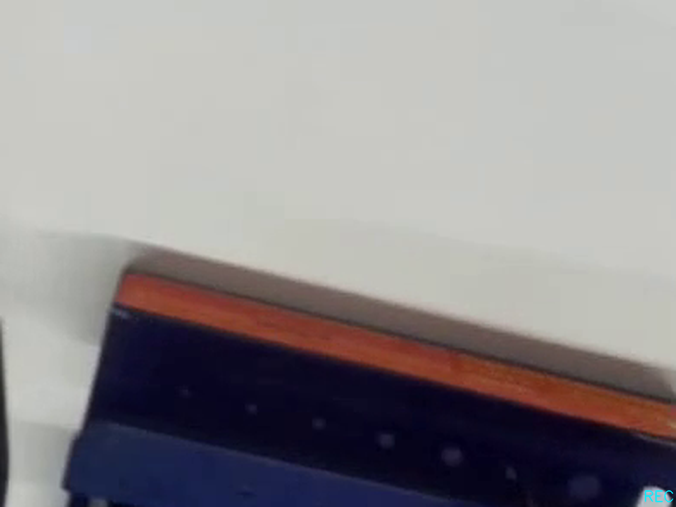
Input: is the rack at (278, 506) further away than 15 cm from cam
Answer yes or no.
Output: Yes.
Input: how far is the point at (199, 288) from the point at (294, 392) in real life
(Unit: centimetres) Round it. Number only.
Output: 5
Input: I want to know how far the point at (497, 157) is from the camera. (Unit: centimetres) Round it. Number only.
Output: 41
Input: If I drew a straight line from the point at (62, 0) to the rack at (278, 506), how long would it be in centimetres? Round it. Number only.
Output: 17
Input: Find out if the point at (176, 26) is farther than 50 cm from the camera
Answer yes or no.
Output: No.
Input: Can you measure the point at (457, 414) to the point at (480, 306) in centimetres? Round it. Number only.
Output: 4
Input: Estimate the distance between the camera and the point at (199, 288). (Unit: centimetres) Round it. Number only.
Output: 41
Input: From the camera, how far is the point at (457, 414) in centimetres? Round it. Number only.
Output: 41
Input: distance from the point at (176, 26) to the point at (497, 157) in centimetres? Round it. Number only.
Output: 11
